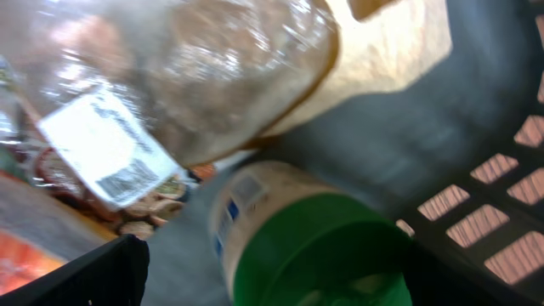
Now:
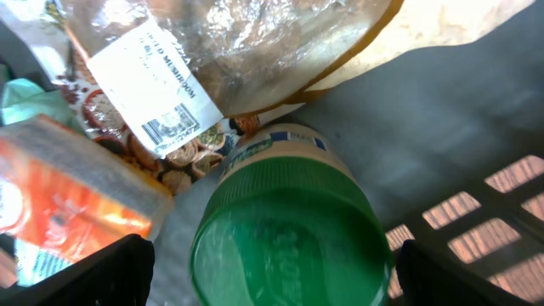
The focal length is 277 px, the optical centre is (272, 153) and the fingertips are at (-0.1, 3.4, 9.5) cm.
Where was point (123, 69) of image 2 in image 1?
[76, 130]
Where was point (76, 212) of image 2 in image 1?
[13, 271]
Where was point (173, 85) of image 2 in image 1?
[128, 143]
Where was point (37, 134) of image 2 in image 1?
out of view
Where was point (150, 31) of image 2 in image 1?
[102, 96]
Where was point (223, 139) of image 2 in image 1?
[181, 188]
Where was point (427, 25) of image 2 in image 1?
[362, 75]
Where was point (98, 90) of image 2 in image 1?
[50, 148]
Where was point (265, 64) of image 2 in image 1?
[219, 118]
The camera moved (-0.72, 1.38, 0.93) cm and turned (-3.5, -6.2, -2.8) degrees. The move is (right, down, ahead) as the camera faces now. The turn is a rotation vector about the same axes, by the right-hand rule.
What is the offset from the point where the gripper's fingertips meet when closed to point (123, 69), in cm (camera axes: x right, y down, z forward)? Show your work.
In image 1: (76, 130)
Lens distortion: small
With the camera's turn undone = (76, 130) rotated by (3.5, 6.2, 2.8) degrees = (118, 107)
Parallax in y = 107 − 69 = 38 px
Pixels from centre = 107 − 153 = -46 px
Depth = (focal length × move down − pixels from centre × move ahead) ÷ parallax = (277 × 1.38 − (-46) × 0.93) ÷ 38 = (382.26 − (-42.78)) ÷ 38 = 425.04 ÷ 38 = 11.2 cm
Right of the camera = (x − centre x) × depth ÷ focal length = (123 − 272) × 11.2 ÷ 277 = -6.0 cm
Down from the camera = (y − centre y) × depth ÷ focal length = (69 − 153) × 11.2 ÷ 277 = -3.4 cm
Offset = (right, down, depth) − fingertips = (-6.0, -3.4, 11.2) − (-0.1, 3.4, 9.5) = (-5.9, -6.8, 1.7) cm
Would the fingertips close on that exact spot? no
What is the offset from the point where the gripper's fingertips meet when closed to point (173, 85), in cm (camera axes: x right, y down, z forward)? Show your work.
In image 1: (128, 143)
Lens distortion: small
With the camera's turn undone = (128, 143) rotated by (3.5, 6.2, 2.8) degrees = (165, 121)
Parallax in y = 121 − 85 = 36 px
Pixels from centre = 121 − 153 = -32 px
Depth = (focal length × move down − pixels from centre × move ahead) ÷ parallax = (277 × 1.38 − (-32) × 0.93) ÷ 36 = (382.26 − (-29.76)) ÷ 36 = 412.02 ÷ 36 = 11.4 cm
Right of the camera = (x − centre x) × depth ÷ focal length = (173 − 272) × 11.4 ÷ 277 = -4.1 cm
Down from the camera = (y − centre y) × depth ÷ focal length = (85 − 153) × 11.4 ÷ 277 = -2.8 cm
Offset = (right, down, depth) − fingertips = (-4.1, -2.8, 11.4) − (-0.1, 3.4, 9.5) = (-4.0, -6.2, 1.9) cm
Would the fingertips close on that exact spot? no
